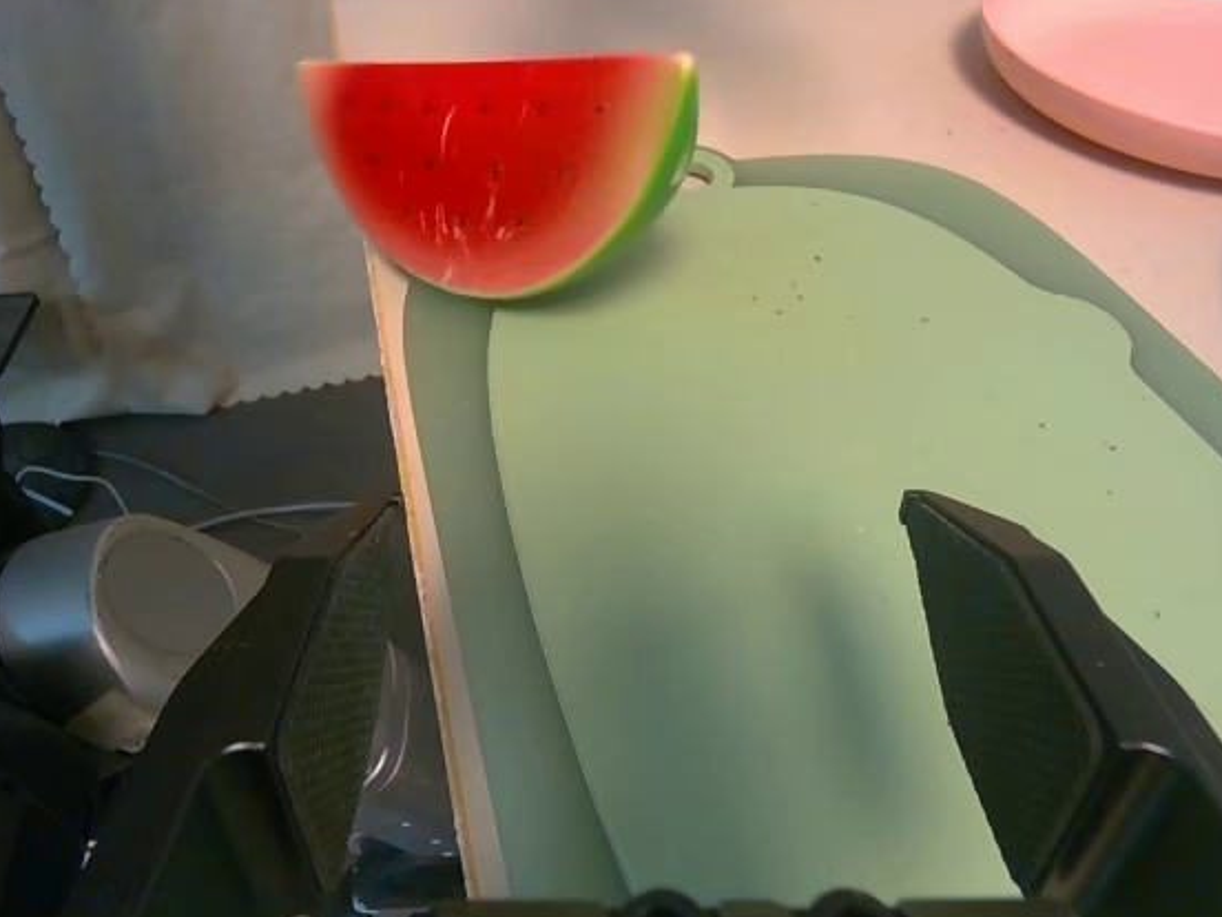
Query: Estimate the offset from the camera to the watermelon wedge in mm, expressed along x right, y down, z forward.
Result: (-23, -82, 244)
